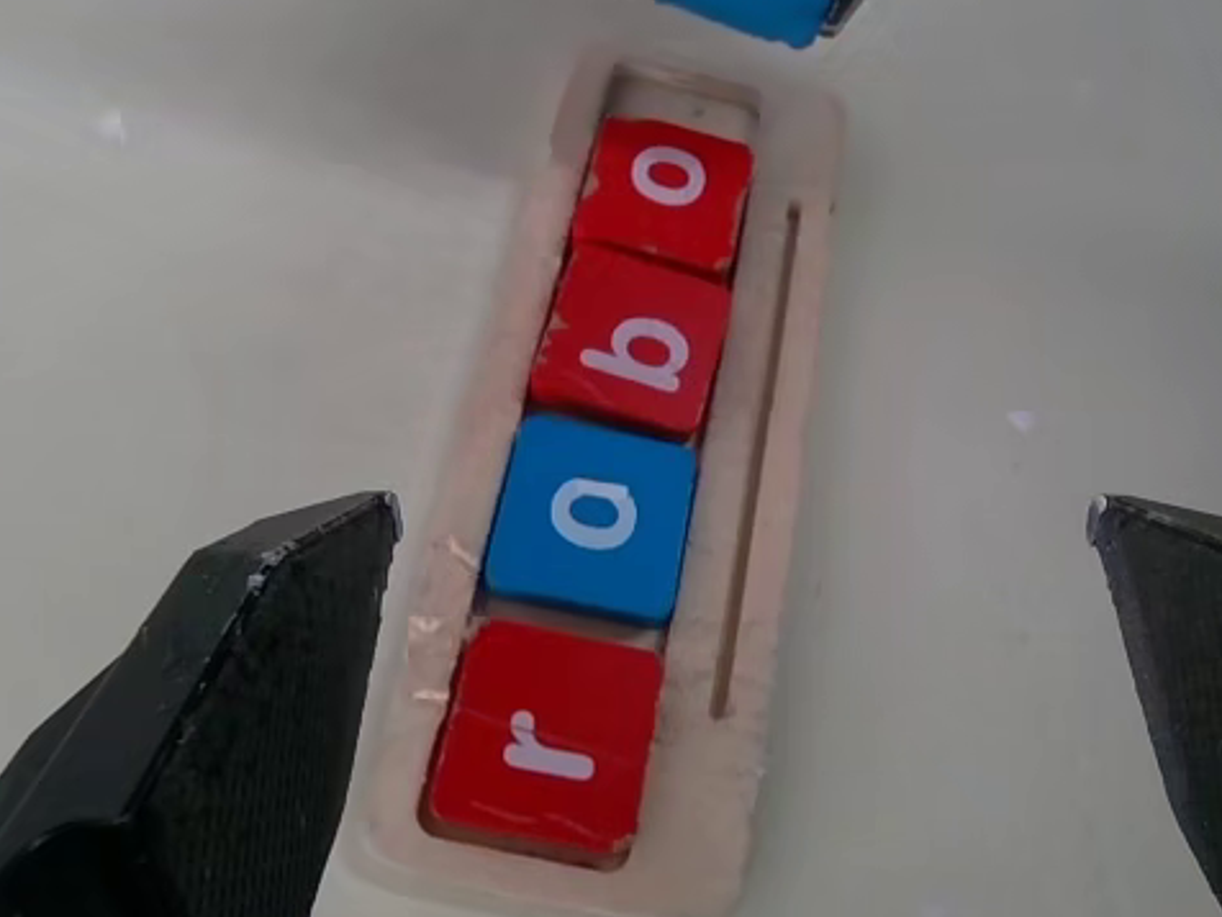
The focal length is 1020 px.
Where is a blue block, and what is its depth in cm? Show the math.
Location: (589, 535)
Opposite edges: (502, 501), (683, 537)
Size in pixels = sqrt((683 - 502)^2 + (537 - 501)^2) = 185 px
True size: about 3.0 cm
Depth = focal length * true size / size in pixels = 1020 * 3.0 / 185 = 16.5 cm
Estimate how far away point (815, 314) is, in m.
0.191
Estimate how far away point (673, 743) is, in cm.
15.6
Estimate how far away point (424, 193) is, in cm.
19.0
